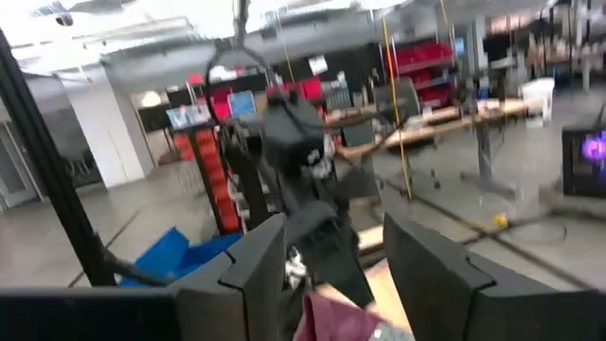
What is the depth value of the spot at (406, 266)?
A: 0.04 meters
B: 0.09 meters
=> B: 0.09 meters
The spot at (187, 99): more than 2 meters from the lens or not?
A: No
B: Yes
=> B: Yes
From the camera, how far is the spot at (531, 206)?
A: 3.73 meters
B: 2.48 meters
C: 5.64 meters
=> B: 2.48 meters
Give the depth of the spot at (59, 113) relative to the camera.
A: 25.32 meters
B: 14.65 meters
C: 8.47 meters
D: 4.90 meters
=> D: 4.90 meters
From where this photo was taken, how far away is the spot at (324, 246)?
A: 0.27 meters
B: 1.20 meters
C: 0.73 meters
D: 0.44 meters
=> A: 0.27 meters
